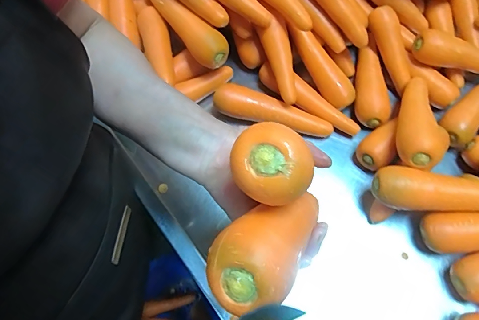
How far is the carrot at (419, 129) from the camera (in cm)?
50.1
